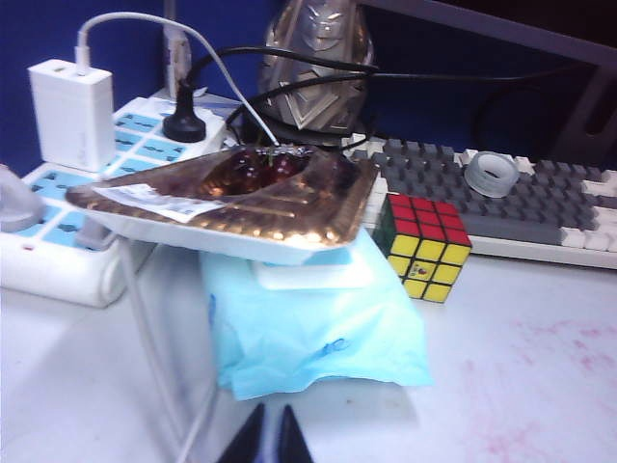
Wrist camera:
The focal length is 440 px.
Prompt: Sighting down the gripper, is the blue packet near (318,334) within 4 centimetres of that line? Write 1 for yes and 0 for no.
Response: 0

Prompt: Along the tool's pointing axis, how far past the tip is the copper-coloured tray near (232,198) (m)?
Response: Looks like 0.148 metres.

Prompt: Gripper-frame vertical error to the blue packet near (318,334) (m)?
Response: Go 0.078 metres down.

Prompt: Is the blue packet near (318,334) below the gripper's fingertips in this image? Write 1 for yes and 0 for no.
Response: 0.

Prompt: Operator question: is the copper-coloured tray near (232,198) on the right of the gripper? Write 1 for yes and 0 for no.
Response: 0

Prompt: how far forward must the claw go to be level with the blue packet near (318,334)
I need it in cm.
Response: 10.9 centimetres or so.

